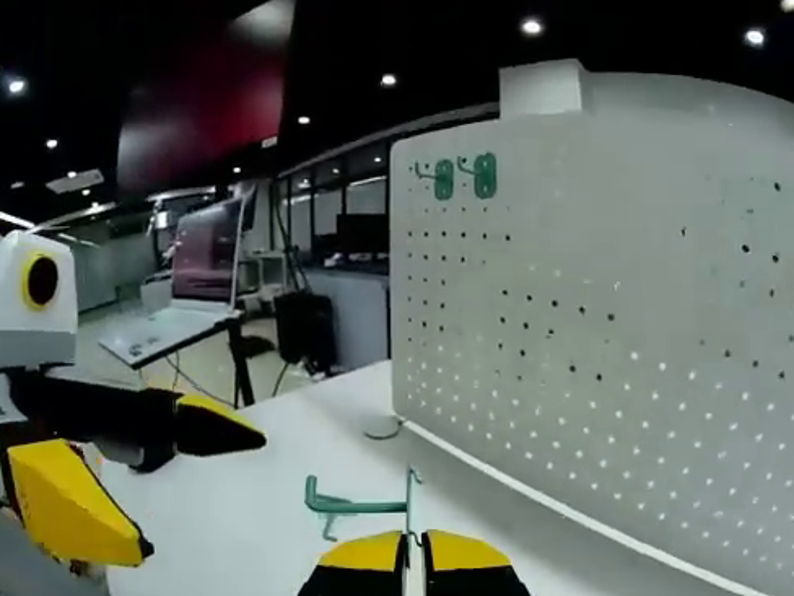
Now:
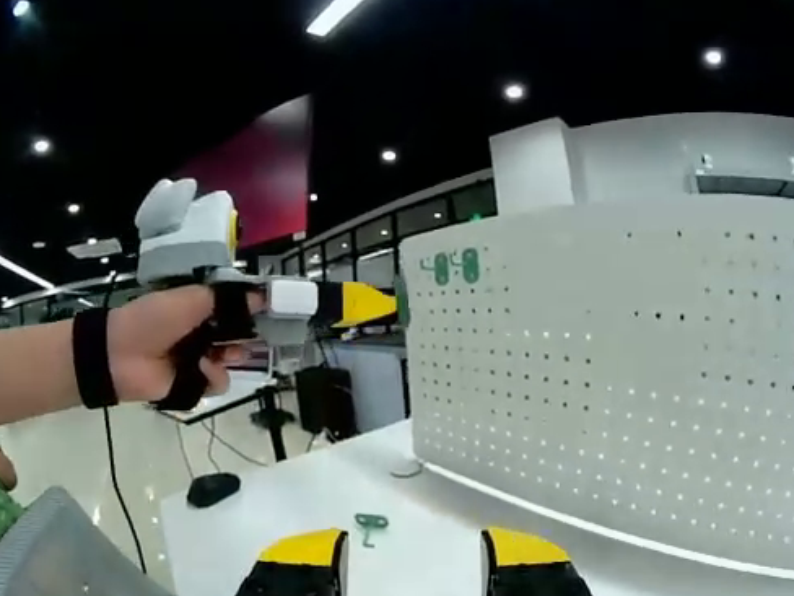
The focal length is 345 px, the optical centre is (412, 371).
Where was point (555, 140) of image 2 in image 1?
[571, 82]
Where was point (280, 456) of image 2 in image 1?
[248, 399]
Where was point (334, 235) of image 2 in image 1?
[325, 159]
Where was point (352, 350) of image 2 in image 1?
[335, 277]
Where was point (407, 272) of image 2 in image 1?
[399, 182]
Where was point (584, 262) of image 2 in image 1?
[646, 193]
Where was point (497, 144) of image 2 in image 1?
[506, 78]
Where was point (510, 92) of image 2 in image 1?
[527, 26]
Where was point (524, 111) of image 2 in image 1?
[540, 49]
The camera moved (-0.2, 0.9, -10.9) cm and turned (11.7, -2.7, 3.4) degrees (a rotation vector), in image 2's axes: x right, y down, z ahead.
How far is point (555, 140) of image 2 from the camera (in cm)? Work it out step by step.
Match in image 1: (571, 82)
Lens distortion: too large to triangulate
Depth by eye ~ 211.6 cm
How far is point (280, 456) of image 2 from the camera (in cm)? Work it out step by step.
Match in image 1: (248, 399)
Lens distortion: too large to triangulate
Depth by eye ~ 93.2 cm
